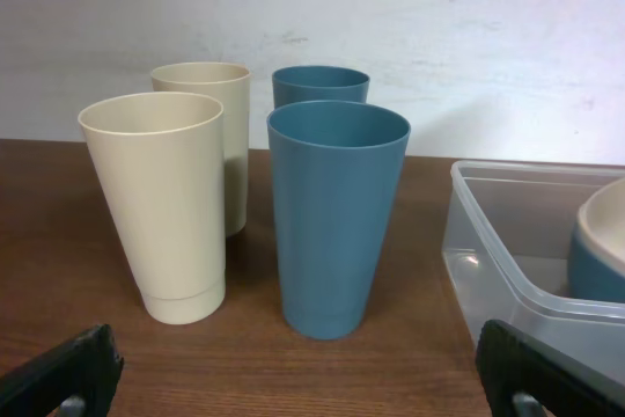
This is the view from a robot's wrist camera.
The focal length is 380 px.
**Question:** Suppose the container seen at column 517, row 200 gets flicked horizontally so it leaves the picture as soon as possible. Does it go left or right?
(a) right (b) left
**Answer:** a

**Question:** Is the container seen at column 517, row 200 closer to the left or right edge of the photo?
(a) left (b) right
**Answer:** b

